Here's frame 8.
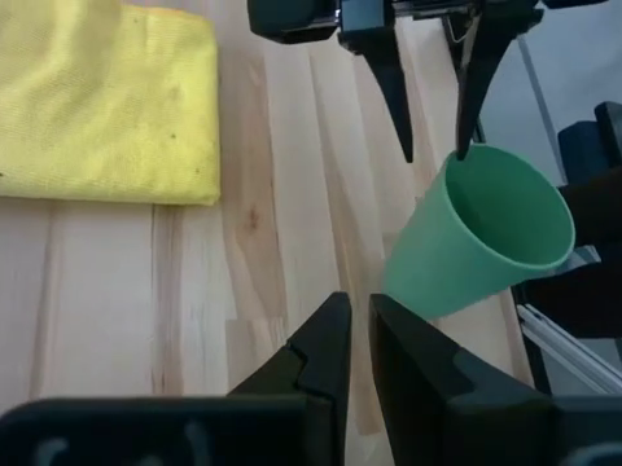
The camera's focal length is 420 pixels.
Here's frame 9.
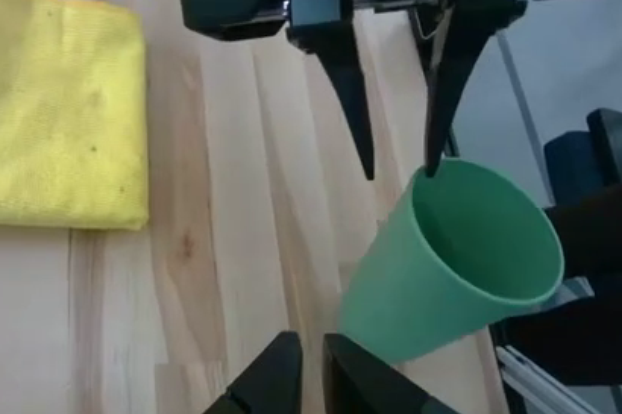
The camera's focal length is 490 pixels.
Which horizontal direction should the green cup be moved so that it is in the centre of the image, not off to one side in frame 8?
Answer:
left
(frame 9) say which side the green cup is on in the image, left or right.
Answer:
right
